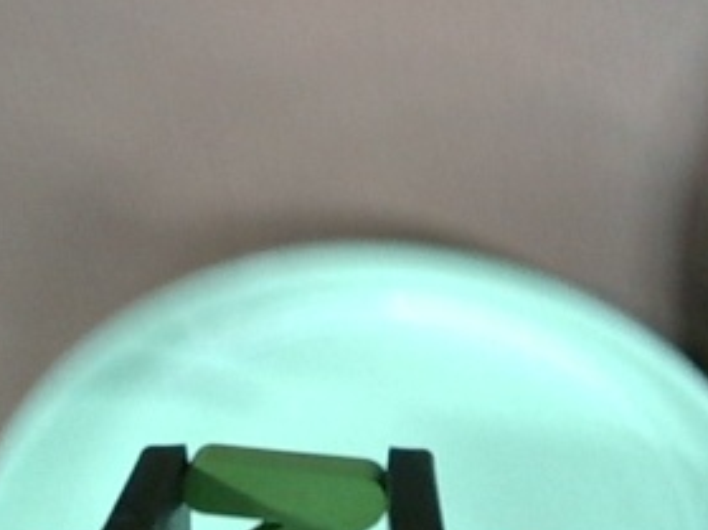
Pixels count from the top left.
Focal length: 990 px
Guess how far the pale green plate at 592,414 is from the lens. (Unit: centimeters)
The depth of the pale green plate at 592,414 is 23.6 centimeters.
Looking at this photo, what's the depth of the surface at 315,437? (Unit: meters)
From the lens, the surface at 315,437 is about 0.244 meters away.
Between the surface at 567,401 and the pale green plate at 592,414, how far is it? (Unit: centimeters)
distance from the pale green plate at 592,414 to the surface at 567,401 is roughly 0.7 centimeters
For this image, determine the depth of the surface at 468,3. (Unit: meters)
The depth of the surface at 468,3 is 0.218 meters.
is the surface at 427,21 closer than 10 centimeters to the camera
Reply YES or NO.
NO
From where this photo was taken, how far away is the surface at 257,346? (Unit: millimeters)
Looking through the camera, the surface at 257,346 is about 236 millimeters away.
